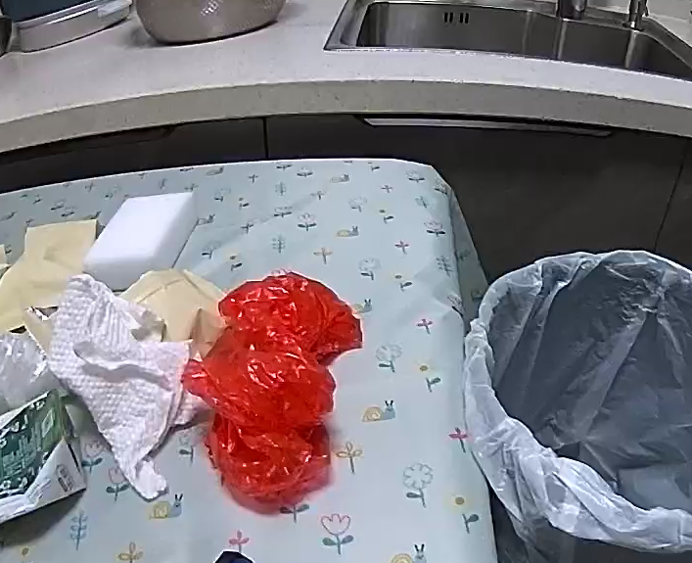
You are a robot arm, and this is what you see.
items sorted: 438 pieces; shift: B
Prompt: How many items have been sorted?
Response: 438 pieces have been sorted.

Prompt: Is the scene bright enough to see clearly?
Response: Yes, the scene is lit well enough to make out the table and counter clearly.

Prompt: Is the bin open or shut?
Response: The bin is open at the top.

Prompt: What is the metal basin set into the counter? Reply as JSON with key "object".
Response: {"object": "sink"}

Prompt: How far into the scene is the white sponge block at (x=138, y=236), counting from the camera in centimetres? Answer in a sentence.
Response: The depth is 47.2 centimeters.

